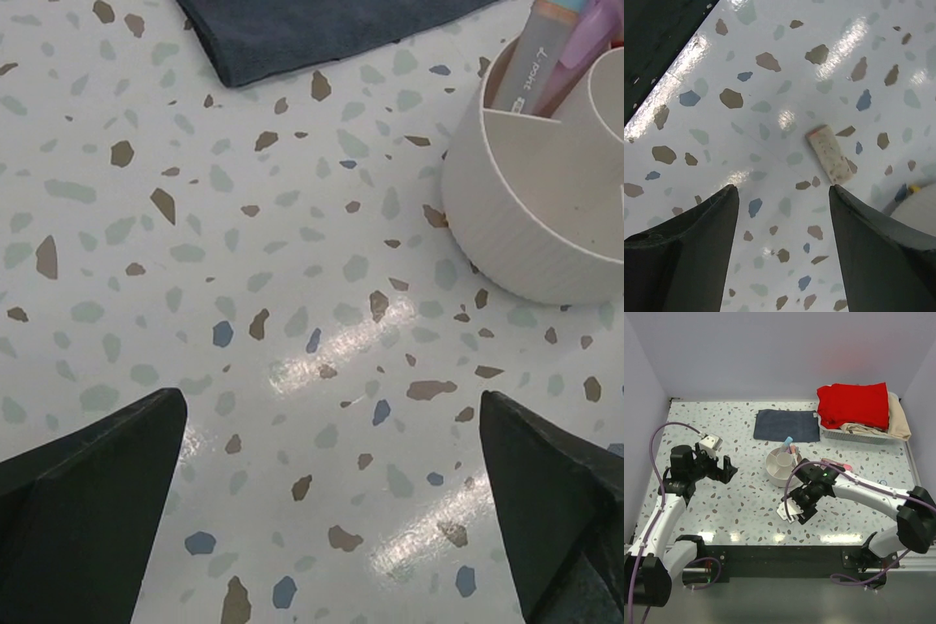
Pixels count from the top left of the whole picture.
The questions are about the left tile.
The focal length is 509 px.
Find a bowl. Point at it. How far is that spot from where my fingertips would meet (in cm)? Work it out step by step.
Where the fingertips would meet: pixel (330, 400), depth ≈ 14.8 cm
Bowl: pixel (519, 221), depth ≈ 24.6 cm
Forward = object depth − fingertip depth = 24.6 − 14.8 = 9.8 cm
Right of the fingertips ≈ 8.7 cm
Down from the fingertips ≈ -7.0 cm
Total distance = √(forward² + right² + down²) = √(9.8² + 8.7² + (-7.0)²) = 14.9 cm
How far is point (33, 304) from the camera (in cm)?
28.6
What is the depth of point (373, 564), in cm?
27.5
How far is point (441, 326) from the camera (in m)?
0.317
